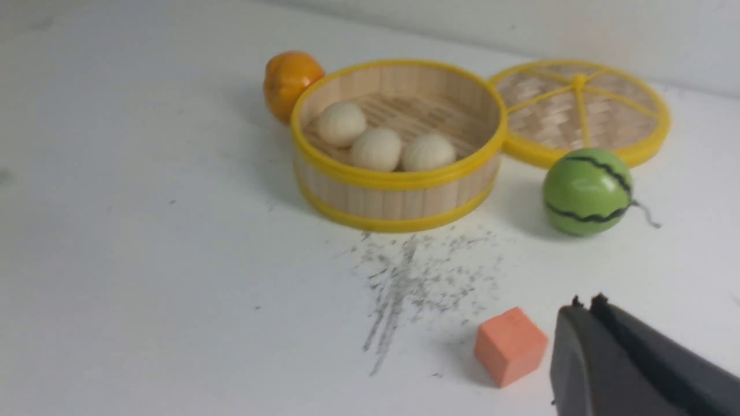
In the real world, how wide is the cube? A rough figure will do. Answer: approximately 48 mm
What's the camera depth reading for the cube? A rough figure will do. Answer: approximately 365 mm
